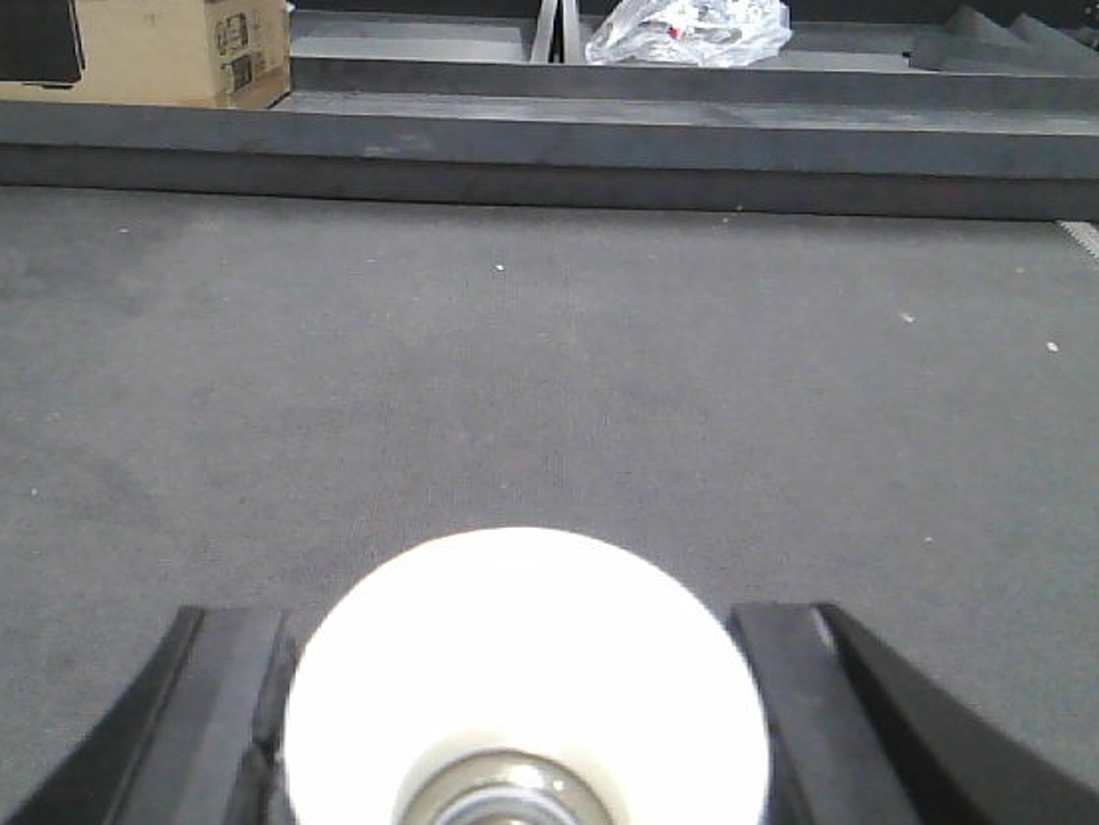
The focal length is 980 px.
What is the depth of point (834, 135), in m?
0.835
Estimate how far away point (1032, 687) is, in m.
0.453
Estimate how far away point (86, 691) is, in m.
0.439
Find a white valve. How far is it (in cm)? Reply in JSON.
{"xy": [526, 699], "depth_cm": 11.1}
